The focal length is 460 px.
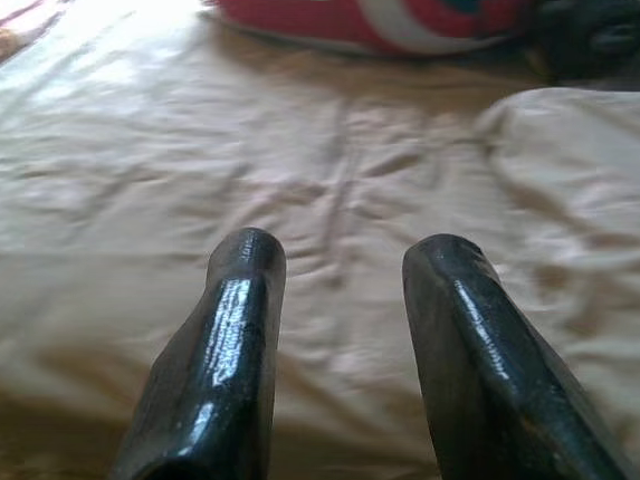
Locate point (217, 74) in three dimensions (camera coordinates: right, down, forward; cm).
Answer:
(-17.7, -28.5, 75.7)

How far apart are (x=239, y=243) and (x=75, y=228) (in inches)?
18.43

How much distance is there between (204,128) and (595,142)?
49.5 cm

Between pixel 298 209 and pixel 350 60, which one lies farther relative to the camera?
pixel 350 60

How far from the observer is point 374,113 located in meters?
0.72

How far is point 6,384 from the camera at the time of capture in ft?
1.27

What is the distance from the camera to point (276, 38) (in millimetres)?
857

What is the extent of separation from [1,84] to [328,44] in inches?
21.26

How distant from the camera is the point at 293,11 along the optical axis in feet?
2.57

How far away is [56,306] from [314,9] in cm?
63.0

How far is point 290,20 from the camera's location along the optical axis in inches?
31.43

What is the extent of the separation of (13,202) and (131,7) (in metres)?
0.57

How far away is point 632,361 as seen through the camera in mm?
352

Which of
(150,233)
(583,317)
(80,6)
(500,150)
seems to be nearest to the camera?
(583,317)

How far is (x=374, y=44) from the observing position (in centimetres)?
80.4

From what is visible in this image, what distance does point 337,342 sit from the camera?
424mm

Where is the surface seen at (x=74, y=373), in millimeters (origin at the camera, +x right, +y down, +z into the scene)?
(-218, 118, 393)

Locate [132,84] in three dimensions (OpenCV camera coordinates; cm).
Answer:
(-30.1, -24.9, 70.2)

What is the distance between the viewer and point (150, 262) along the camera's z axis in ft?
1.52

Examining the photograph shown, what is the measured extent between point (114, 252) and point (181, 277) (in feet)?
0.26

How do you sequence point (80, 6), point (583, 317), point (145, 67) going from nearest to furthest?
point (583, 317), point (145, 67), point (80, 6)

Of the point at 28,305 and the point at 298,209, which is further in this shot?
the point at 298,209

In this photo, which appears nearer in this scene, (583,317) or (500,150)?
(583,317)
